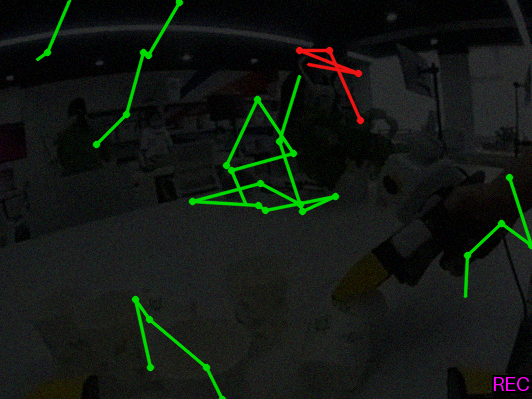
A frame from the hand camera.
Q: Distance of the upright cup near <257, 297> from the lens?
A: The upright cup near <257, 297> sits about 28.6 cm away.
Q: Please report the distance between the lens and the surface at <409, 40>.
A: Roughly 493.7 cm.
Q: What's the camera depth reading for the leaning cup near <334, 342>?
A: Maybe 22.8 cm.
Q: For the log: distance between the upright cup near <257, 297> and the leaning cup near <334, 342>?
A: Approximately 8.8 cm.
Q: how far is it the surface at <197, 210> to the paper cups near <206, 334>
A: Straight line: 83.0 cm.
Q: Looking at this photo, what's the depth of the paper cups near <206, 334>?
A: About 22.6 cm from the camera.
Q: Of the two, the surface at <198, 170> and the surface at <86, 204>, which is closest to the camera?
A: The surface at <86, 204> is nearer the lens.
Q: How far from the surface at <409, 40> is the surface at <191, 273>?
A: Close to 613.7 cm.
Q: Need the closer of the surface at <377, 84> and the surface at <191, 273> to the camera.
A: The surface at <191, 273> sits closer.
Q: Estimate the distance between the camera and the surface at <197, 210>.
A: The camera is 103.3 cm from the surface at <197, 210>.
